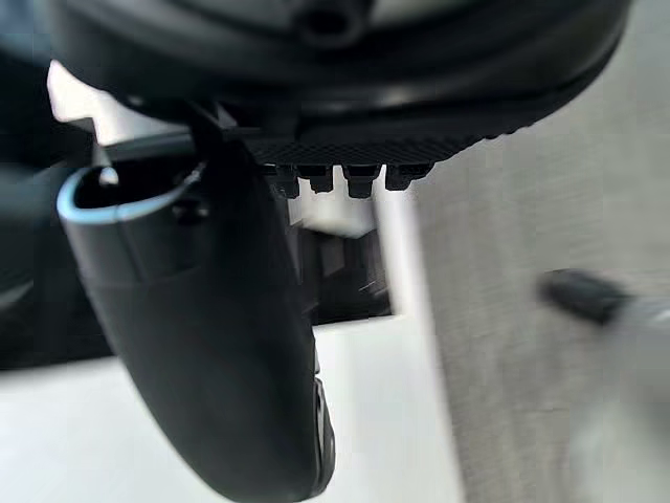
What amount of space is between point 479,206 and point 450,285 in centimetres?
16.5

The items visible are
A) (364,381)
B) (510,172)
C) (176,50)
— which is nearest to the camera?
(176,50)

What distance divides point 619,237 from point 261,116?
0.62 metres

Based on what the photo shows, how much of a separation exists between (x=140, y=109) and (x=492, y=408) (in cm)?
67.9

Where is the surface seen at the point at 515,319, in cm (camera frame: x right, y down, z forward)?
(31.3, 11.6, 56.3)

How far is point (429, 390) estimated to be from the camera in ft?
1.96

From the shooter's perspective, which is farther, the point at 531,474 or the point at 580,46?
the point at 531,474

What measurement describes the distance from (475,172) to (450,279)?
0.22 metres

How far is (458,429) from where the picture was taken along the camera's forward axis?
0.60 metres

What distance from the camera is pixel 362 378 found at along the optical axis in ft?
1.50

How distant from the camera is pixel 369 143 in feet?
0.20

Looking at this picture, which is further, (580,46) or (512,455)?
(512,455)

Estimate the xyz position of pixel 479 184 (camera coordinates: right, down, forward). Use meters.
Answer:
(0.276, -0.136, 0.624)

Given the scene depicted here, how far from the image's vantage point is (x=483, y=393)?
1.916 ft

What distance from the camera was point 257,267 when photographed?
0.177 ft

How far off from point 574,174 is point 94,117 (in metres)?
0.66

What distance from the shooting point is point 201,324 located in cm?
5.0

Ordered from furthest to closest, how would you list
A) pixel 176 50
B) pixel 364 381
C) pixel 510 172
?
pixel 510 172 → pixel 364 381 → pixel 176 50

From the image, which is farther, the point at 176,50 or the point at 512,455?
the point at 512,455

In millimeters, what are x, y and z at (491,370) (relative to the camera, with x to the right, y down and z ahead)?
(278, 214, 579)

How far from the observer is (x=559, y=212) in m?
0.54

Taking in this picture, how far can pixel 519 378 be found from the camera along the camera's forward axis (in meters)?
0.55

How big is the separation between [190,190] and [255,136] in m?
0.02
